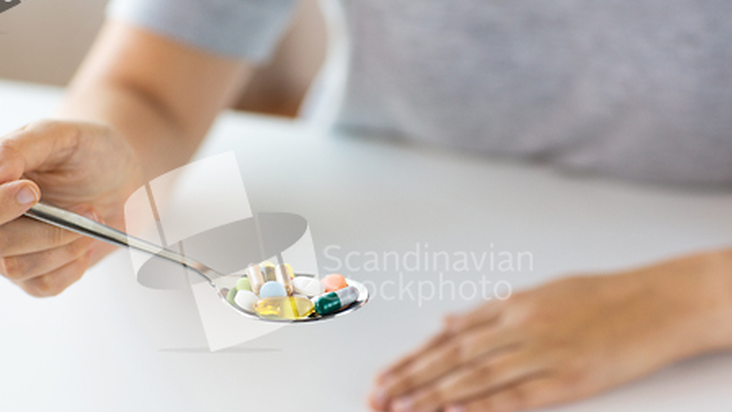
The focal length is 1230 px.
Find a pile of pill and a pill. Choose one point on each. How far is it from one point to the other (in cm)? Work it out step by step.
Pile of pill: at (290, 293), depth ≈ 52.4 cm
Pill: at (285, 308), depth ≈ 52.3 cm
Gap in the image plane ≈ 0.7 cm
Depth gap = 52.4 − 52.3 = 0.1 cm
Total distance = √(gap in the image plane² + depth gap²) = √(0.7² + 0.1²) = 0.7 cm
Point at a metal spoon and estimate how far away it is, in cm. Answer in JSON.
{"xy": [156, 250], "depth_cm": 53.5}
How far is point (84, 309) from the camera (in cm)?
73.9
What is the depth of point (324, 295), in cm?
52.9
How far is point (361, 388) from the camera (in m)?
0.746
